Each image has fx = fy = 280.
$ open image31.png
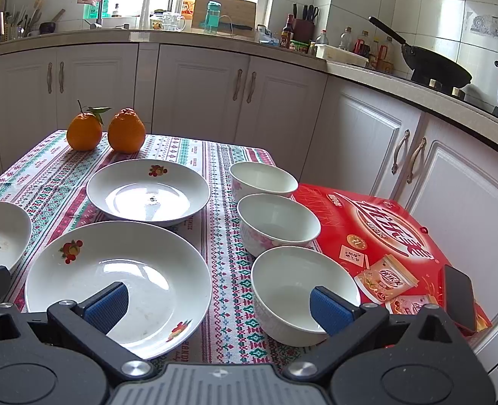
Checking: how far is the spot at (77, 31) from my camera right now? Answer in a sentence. The scene depth at the spot at (77, 31) is 836 mm.
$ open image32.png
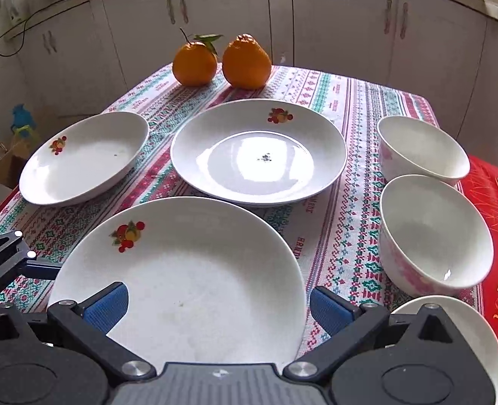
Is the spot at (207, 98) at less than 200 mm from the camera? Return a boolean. false
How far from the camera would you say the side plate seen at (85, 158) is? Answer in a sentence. The side plate seen at (85, 158) sits 332 mm from the camera.
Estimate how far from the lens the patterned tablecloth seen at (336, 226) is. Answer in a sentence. The patterned tablecloth seen at (336, 226) has a depth from the camera of 247 mm.
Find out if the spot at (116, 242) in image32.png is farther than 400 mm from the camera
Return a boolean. false
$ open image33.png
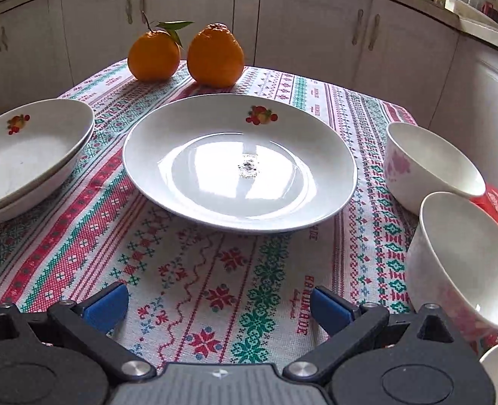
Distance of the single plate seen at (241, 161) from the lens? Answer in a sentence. The distance from the camera to the single plate seen at (241, 161) is 245 mm.
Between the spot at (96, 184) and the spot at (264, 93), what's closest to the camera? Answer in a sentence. Between the spot at (264, 93) and the spot at (96, 184), the nearer to the camera turns out to be the spot at (96, 184).
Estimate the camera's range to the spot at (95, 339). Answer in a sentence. The depth of the spot at (95, 339) is 62 mm.
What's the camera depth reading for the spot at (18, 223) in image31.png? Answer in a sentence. From where the picture was taken, the spot at (18, 223) in image31.png is about 265 mm away.
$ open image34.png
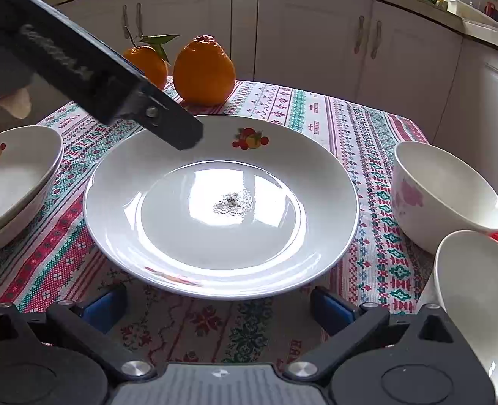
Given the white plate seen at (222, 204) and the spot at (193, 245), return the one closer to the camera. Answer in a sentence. Of the white plate seen at (222, 204) and the spot at (193, 245), the camera is closer to the spot at (193, 245).
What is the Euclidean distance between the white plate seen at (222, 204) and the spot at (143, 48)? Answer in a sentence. The distance from the white plate seen at (222, 204) to the spot at (143, 48) is 265 mm.
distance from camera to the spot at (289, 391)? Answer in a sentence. From where the picture was taken, the spot at (289, 391) is about 47 mm away.
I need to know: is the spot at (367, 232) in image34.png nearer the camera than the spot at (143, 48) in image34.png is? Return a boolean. true
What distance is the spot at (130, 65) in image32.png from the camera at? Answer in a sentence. The distance from the camera to the spot at (130, 65) in image32.png is 1173 mm.
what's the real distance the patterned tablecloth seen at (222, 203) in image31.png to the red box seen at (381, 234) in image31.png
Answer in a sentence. A straight line from the patterned tablecloth seen at (222, 203) in image31.png to the red box seen at (381, 234) in image31.png would be 310 mm long.
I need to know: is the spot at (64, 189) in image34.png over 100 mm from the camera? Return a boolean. true
